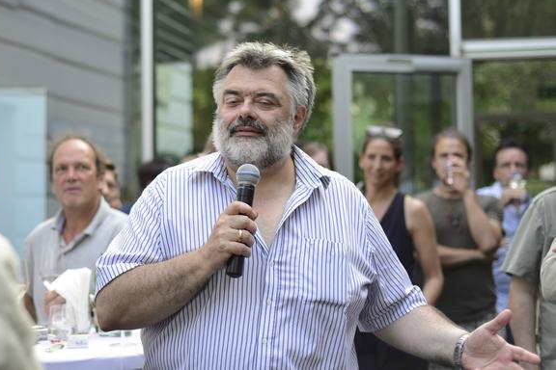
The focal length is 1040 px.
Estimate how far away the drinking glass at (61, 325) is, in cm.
489.8
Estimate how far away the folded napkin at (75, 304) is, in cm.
493.0
